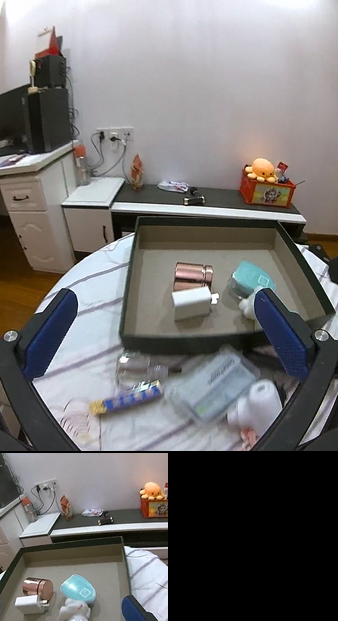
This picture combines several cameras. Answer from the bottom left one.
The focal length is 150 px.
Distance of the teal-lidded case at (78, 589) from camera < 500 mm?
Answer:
Yep.
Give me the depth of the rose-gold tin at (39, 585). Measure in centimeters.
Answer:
27.1 cm.
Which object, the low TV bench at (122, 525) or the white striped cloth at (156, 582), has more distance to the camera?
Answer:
The low TV bench.
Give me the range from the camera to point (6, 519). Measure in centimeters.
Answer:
110.0 cm.
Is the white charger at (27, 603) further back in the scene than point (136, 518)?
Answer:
Nope.
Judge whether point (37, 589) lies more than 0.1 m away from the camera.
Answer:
Yep.
